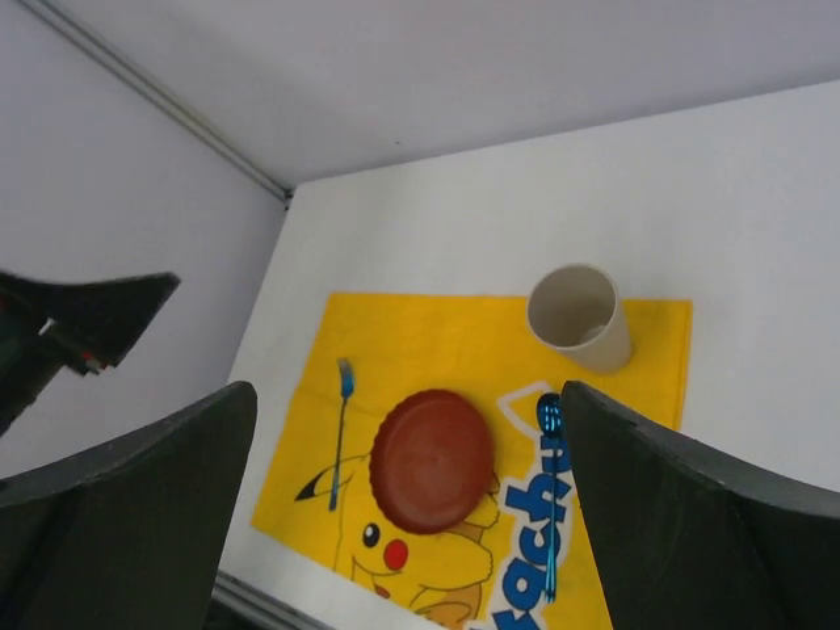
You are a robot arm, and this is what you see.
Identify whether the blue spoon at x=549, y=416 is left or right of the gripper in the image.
Right
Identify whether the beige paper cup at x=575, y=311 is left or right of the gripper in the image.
Right
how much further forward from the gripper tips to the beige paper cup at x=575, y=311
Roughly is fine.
27 centimetres
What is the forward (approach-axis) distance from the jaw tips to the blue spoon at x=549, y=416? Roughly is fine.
20 centimetres
